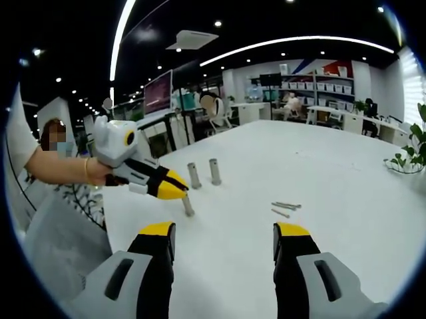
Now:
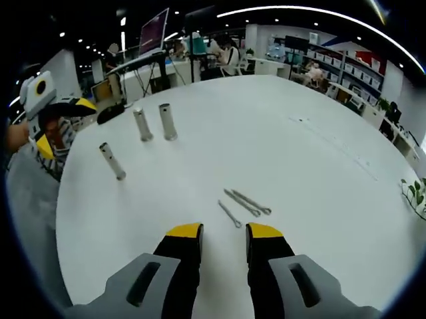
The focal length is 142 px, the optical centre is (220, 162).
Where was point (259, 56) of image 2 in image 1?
[240, 100]
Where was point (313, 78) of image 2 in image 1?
[292, 109]
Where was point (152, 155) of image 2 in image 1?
[210, 197]
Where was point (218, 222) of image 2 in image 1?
[277, 219]
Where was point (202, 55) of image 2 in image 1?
[192, 110]
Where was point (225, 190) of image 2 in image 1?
[272, 204]
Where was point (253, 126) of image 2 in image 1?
[268, 166]
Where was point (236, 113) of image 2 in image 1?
[253, 160]
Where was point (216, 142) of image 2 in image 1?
[251, 181]
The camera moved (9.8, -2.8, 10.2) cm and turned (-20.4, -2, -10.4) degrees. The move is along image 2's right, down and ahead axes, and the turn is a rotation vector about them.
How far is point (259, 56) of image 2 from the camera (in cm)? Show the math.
In image 1: (240, 100)
Lens distortion: too large to triangulate
Depth by eye ≈ 396.7 cm
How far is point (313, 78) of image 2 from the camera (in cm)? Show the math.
In image 1: (292, 109)
Lens distortion: too large to triangulate
Depth by eye ≈ 284.9 cm
